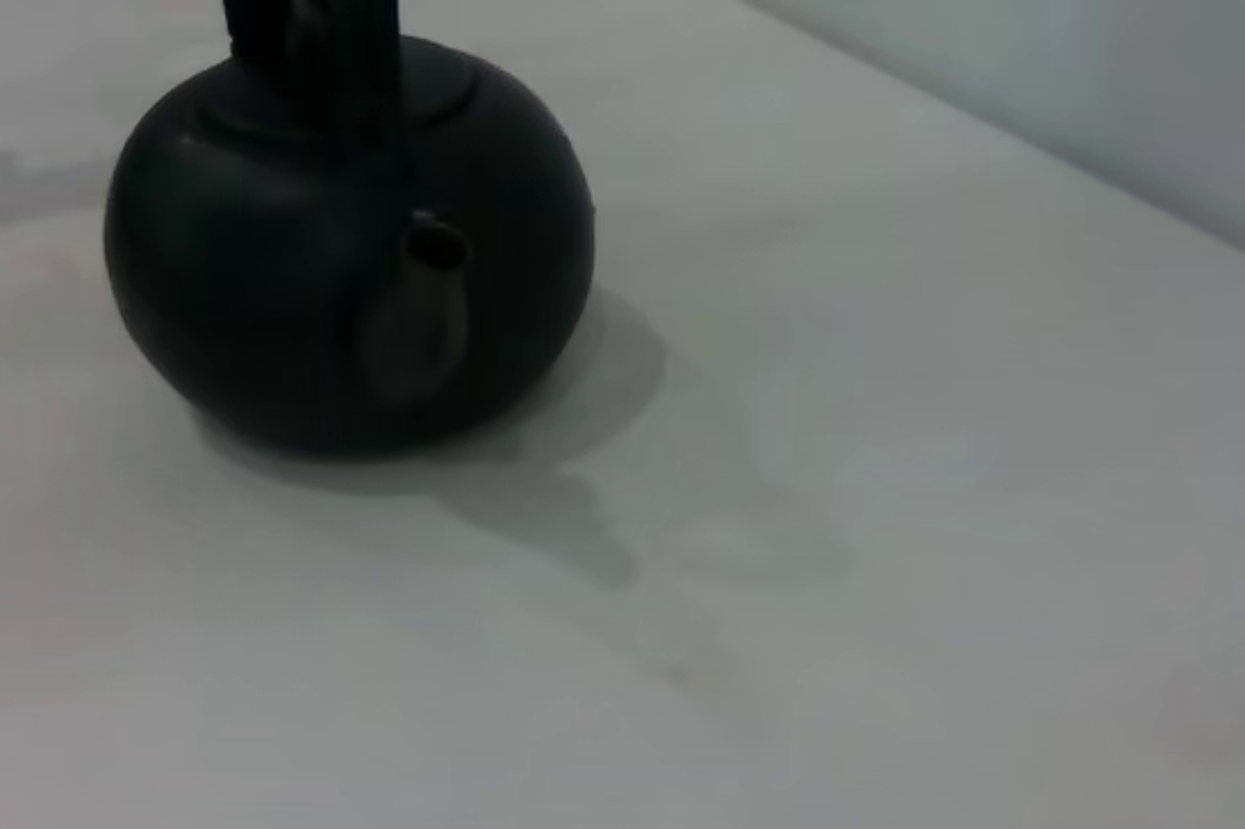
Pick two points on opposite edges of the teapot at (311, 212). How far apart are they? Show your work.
Real size: about 11.9 cm
Opposite edges: (152, 106), (546, 369)
Size in the image = sqrt((546 - 152)^2 + (369 - 106)^2) = 474 px
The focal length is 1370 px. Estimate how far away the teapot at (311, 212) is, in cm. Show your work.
Distance = focal length * real size / size in the image = 1370 * 11.9 / 474 = 34.4 cm
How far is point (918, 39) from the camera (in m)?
0.558
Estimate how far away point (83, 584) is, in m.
0.340
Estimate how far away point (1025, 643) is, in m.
0.309
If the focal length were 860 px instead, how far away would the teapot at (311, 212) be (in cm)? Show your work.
Distance = focal length * real size / size in the image = 860 * 11.9 / 474 = 21.6 cm
